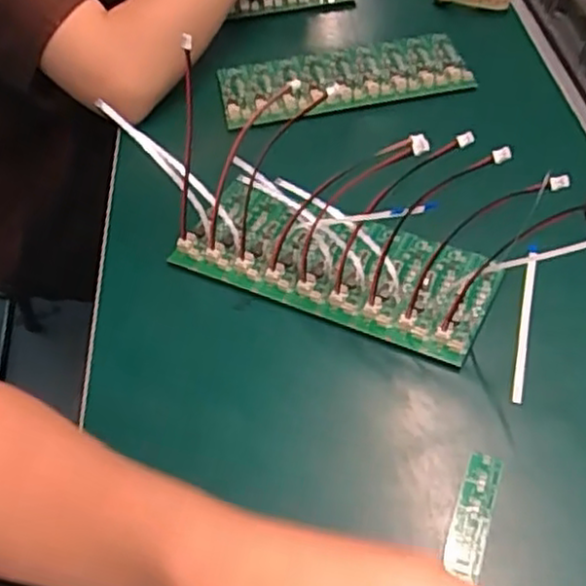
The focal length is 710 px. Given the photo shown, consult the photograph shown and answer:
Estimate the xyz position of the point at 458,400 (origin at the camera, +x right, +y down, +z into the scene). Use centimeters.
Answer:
(8.9, 5.8, 37.9)

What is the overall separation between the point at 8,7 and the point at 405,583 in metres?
0.49

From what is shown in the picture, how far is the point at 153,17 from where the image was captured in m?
0.54

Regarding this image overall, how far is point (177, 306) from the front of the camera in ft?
1.46

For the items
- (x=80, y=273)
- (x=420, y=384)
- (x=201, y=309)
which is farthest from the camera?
(x=80, y=273)

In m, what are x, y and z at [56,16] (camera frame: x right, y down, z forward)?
(-0.174, -0.204, 0.531)

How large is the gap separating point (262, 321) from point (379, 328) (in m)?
0.07

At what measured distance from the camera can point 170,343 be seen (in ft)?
1.41

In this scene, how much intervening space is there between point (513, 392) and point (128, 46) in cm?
37.5

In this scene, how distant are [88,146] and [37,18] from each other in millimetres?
114

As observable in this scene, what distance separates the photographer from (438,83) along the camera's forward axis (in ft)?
1.82

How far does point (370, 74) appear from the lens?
56.5 centimetres

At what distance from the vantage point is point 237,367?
1.357 ft

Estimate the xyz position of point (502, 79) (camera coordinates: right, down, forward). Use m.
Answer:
(0.169, -0.172, 0.572)

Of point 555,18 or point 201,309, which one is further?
point 555,18

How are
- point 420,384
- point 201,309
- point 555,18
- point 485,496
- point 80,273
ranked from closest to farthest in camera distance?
point 485,496, point 420,384, point 201,309, point 555,18, point 80,273

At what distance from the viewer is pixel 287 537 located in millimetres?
224

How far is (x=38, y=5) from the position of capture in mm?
531

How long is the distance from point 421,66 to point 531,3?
0.13m

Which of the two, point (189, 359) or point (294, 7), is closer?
point (189, 359)

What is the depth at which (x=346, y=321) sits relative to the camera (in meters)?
0.41

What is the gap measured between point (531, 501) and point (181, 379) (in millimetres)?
202

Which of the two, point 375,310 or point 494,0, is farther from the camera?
point 494,0
